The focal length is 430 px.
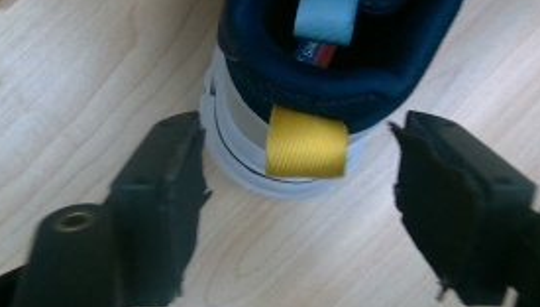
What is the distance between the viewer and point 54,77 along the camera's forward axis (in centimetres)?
20.6

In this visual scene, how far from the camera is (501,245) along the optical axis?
0.254 feet

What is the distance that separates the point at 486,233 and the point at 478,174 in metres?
0.01

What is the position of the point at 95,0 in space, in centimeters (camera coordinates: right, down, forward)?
(-8.4, -7.3, 20.6)

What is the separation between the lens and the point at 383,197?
218 millimetres

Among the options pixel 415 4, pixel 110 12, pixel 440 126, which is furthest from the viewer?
pixel 110 12

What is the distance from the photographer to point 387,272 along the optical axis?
22.0cm

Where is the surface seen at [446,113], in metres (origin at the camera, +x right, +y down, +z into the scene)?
(0.091, -0.021, 0.218)

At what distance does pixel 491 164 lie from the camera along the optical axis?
0.271ft

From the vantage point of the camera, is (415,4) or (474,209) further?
(415,4)

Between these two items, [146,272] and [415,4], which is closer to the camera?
[146,272]

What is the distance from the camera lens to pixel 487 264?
79mm

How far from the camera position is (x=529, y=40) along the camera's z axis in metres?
0.22

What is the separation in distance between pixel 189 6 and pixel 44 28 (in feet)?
0.23

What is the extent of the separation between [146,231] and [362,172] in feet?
0.51

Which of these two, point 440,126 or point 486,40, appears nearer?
point 440,126

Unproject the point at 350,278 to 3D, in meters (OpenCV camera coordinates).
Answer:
(0.042, 0.064, 0.219)

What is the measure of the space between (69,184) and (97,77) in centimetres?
5.4

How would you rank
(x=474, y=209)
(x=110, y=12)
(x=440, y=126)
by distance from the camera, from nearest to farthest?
(x=474, y=209) → (x=440, y=126) → (x=110, y=12)

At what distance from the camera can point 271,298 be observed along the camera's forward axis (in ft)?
0.71

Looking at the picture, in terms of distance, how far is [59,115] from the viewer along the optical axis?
0.680 ft

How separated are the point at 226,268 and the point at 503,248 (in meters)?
0.16

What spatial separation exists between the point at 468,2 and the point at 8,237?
0.26m
